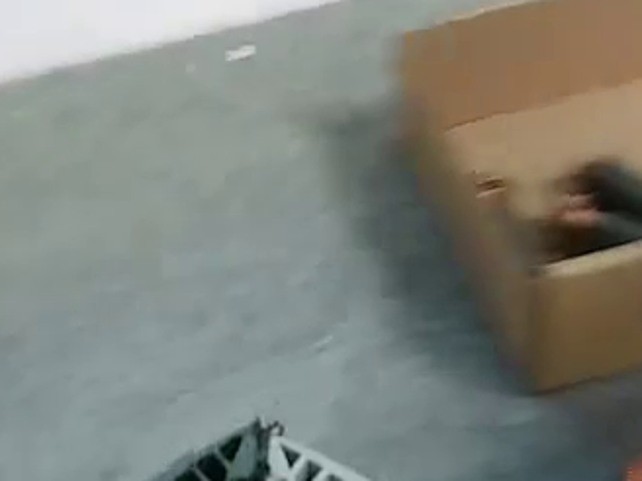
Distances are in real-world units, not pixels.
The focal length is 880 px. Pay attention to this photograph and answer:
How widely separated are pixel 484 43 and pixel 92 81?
0.679 feet

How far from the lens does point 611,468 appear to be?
0.25 m

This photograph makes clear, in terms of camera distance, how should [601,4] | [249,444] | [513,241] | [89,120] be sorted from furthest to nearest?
[89,120] > [601,4] > [513,241] > [249,444]

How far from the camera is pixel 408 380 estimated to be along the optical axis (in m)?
0.28

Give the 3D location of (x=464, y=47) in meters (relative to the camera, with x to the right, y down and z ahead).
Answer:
(0.057, -0.076, 0.357)

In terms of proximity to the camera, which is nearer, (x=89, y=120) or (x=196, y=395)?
(x=196, y=395)

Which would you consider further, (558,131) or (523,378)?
(558,131)

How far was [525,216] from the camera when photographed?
33.3 centimetres

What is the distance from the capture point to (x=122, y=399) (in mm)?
294

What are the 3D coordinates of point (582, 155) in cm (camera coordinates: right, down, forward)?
(10.4, -3.4, 35.6)

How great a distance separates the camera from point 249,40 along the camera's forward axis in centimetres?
47.1

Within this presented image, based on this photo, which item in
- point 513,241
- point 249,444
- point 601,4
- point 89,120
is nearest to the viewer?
point 249,444

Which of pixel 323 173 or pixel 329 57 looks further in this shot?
pixel 329 57

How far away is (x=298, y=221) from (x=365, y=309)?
0.191ft

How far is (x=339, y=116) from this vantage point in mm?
405

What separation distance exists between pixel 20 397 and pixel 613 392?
0.20 metres

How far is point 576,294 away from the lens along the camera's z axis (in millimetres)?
246

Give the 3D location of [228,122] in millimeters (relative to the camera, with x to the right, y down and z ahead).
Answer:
(-43, -54, 414)

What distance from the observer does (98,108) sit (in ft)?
1.44

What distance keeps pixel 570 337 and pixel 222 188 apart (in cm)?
17.3

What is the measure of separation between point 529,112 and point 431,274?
0.336 feet

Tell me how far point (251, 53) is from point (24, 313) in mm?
191

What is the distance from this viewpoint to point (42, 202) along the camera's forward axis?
38.5 cm
